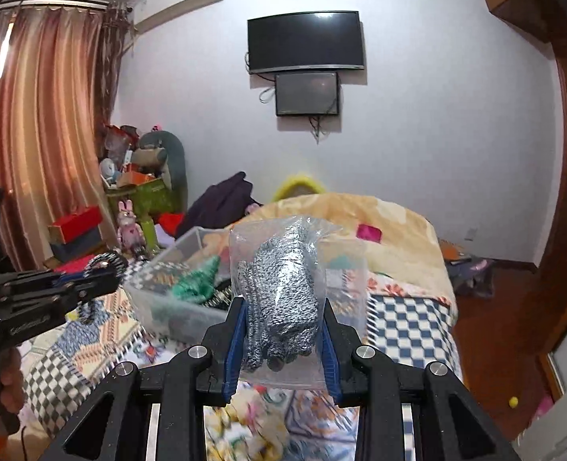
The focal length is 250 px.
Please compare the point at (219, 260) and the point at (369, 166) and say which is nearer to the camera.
The point at (219, 260) is closer to the camera.
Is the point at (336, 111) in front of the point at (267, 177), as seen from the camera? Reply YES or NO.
YES
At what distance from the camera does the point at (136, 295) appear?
Roughly 0.8 ft.
